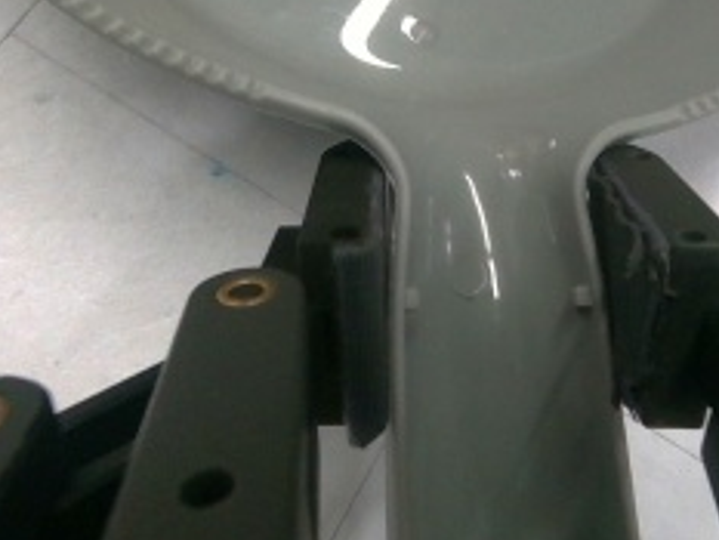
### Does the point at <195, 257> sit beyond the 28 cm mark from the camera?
no

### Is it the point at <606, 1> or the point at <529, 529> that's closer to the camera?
The point at <529, 529>, by the look of it.

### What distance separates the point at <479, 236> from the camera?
I'd say 9.5 cm.

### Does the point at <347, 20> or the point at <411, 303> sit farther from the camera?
That's the point at <347, 20>.

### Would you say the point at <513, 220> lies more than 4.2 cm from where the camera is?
yes

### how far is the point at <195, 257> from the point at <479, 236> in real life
Just about 5.1 cm.

